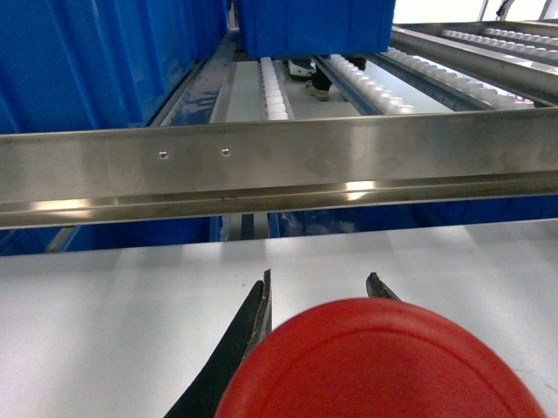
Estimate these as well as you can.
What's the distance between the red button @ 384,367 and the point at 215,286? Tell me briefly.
A straight line from the red button @ 384,367 to the point at 215,286 would be 0.339m long.

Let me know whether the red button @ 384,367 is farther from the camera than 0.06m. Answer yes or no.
Yes.

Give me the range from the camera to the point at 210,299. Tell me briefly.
Seen from the camera, the point at 210,299 lies at a depth of 0.385m.

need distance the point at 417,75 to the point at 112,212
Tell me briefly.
The estimated distance from the point at 112,212 to the point at 417,75 is 0.577m.

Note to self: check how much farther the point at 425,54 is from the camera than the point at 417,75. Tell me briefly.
The point at 425,54 is more remote from the camera than the point at 417,75 by 0.163m.

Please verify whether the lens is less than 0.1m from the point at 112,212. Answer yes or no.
No.

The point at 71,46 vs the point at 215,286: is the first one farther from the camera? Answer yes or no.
No.

